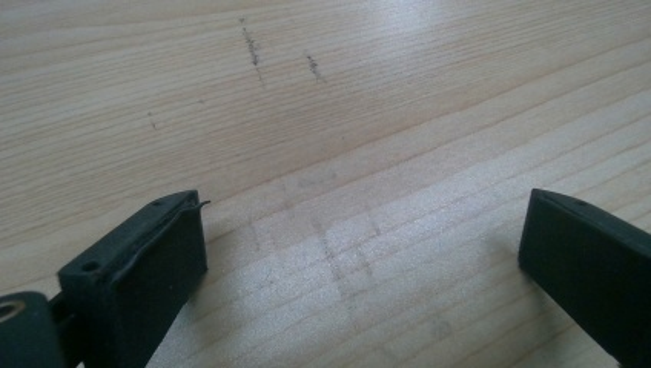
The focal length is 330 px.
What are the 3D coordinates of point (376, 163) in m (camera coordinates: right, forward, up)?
(0.017, 0.112, 0.007)

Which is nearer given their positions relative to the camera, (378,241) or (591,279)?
(591,279)

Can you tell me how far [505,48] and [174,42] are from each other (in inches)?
5.43

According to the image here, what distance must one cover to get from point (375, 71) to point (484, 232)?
7.2cm

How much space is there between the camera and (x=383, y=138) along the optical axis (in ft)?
0.384

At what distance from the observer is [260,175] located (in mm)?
111

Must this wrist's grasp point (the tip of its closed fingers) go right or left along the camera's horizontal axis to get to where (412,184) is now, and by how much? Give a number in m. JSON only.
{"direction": "right", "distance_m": 0.019}

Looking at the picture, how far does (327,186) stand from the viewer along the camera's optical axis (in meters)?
0.109

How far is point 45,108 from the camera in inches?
4.90

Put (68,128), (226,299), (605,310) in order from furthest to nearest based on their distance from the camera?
(68,128)
(226,299)
(605,310)

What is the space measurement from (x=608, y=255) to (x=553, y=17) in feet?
0.416

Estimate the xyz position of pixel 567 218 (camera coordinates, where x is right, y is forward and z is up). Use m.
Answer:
(0.052, 0.072, -0.007)

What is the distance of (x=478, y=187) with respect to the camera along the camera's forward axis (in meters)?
0.108

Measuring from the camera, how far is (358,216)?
0.104 m

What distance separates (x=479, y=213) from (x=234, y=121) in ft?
0.292

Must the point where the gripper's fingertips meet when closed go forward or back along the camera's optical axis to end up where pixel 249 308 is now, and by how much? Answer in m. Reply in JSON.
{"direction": "back", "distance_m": 0.021}

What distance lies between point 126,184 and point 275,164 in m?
0.050

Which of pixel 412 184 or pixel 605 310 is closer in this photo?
pixel 605 310

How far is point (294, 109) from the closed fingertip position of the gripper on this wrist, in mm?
42

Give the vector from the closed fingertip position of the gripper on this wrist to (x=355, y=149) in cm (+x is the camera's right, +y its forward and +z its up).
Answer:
(0.1, 0.1, 1.9)

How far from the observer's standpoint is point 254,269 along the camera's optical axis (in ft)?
0.319

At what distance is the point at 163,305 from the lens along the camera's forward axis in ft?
0.227

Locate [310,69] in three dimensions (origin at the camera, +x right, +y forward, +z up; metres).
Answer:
(-0.006, 0.131, 0.045)

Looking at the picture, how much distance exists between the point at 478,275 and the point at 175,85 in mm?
125

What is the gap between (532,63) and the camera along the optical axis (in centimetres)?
13.2

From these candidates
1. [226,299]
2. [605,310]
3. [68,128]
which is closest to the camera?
[605,310]

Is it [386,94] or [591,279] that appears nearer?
[591,279]
